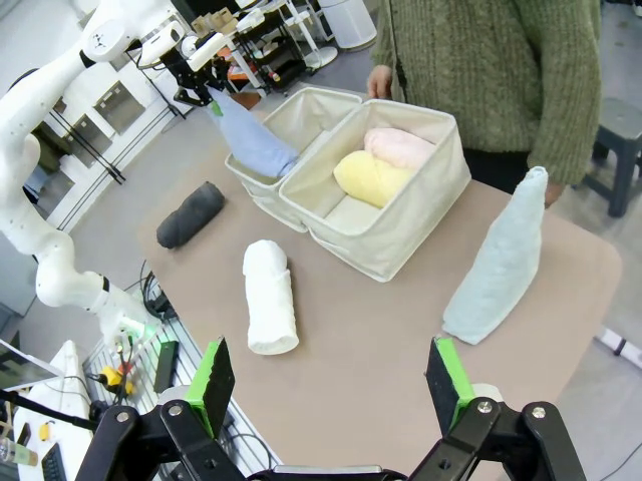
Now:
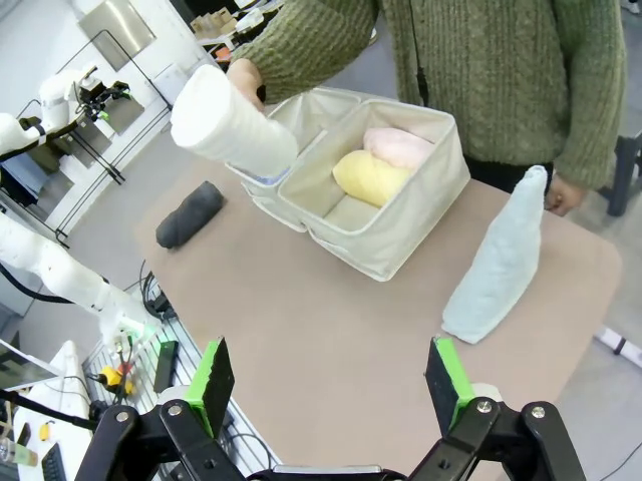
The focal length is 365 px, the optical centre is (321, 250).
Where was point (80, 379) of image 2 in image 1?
[80, 379]
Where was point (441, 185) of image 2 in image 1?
[442, 186]
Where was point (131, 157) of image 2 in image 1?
[132, 157]
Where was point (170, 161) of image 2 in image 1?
[170, 161]
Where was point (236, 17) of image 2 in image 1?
[237, 17]
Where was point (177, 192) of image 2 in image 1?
[177, 192]
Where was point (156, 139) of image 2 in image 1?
[157, 139]
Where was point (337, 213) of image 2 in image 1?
[338, 214]
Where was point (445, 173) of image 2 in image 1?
[446, 174]
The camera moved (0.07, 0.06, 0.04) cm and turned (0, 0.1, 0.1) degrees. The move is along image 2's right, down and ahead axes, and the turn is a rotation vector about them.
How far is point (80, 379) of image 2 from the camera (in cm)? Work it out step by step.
Same point in image 1: (80, 379)
Lens distortion: too large to triangulate
Depth by eye ≈ 97.8 cm
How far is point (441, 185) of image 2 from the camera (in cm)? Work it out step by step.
Same point in image 1: (442, 186)
Lens distortion: small
Corrected for the turn = (442, 186) rotated by (0, -0.1, -0.1) degrees = (441, 186)
Parallax in y = 186 - 185 = 1 px, too small to triangulate
Depth by eye ≈ 58.6 cm
